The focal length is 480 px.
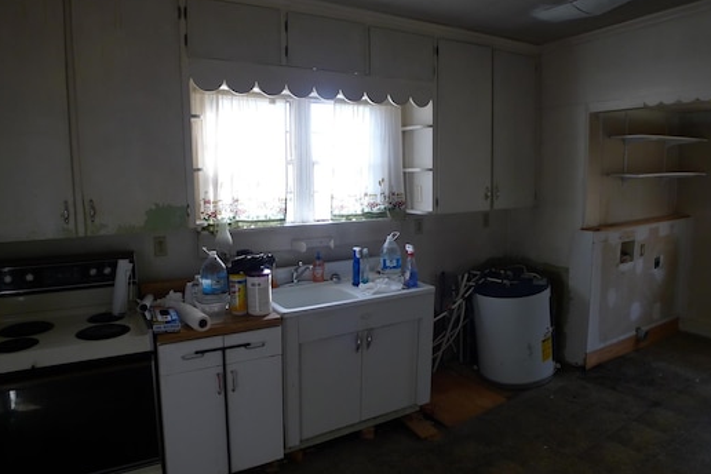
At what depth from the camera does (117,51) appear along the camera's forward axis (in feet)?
6.85

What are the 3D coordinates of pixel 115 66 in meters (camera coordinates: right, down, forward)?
(-1.09, -0.77, 2.09)

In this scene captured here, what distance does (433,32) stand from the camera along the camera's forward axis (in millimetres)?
3000

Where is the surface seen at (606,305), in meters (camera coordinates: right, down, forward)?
(1.88, 0.51, 3.66)

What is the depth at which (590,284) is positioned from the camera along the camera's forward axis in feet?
11.4

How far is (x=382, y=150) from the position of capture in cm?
317

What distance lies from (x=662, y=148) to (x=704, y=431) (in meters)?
2.43

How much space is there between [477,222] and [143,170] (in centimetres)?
254

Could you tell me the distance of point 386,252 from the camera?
9.95ft

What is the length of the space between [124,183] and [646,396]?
3.43m

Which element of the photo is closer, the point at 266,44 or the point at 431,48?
the point at 266,44

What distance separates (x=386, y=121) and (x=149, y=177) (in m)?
1.60

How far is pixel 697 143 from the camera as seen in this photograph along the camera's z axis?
4.27 m

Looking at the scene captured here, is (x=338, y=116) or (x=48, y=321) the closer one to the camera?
(x=48, y=321)

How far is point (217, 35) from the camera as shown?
7.51 feet

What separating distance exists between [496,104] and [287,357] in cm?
226

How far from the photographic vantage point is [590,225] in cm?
354

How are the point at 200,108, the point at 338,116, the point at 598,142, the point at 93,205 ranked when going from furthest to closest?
the point at 598,142 → the point at 338,116 → the point at 200,108 → the point at 93,205

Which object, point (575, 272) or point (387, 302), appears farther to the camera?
point (575, 272)

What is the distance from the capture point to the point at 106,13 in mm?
2050

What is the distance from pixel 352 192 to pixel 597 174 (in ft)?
6.07

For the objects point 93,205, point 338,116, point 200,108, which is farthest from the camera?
point 338,116

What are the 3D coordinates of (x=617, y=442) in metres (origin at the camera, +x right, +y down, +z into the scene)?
(1.44, 1.13, 2.71)
